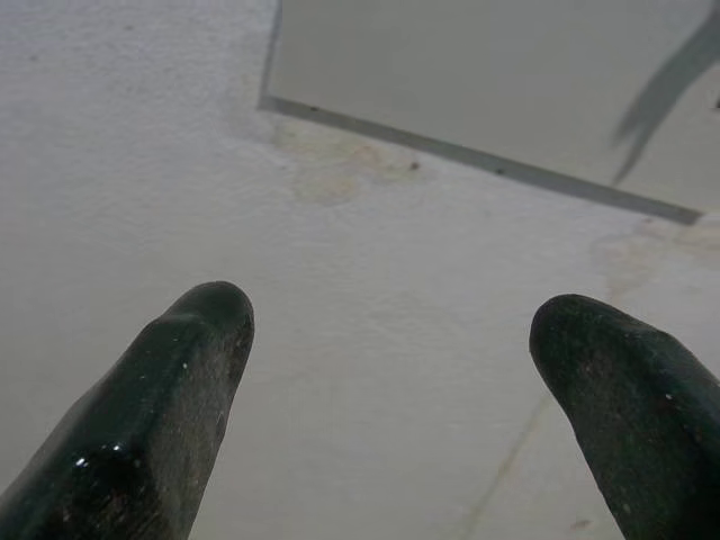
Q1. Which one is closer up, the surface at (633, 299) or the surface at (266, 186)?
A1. The surface at (266, 186) is in front.

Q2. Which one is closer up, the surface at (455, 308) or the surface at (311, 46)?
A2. The surface at (311, 46) is in front.

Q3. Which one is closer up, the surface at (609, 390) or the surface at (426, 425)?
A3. The surface at (609, 390) is in front.

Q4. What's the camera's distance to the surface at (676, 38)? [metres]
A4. The surface at (676, 38) sits about 0.242 metres away.

